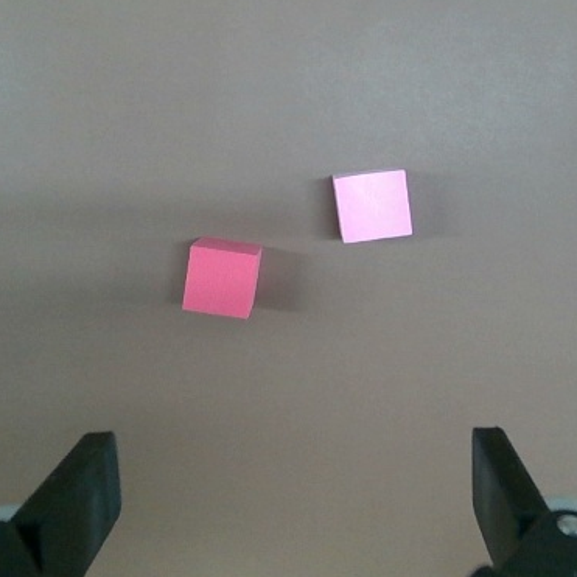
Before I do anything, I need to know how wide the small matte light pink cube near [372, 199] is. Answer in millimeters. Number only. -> 62
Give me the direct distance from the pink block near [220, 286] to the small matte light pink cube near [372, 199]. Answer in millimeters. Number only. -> 157
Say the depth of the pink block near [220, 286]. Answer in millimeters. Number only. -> 540
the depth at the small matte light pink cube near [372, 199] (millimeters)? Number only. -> 534
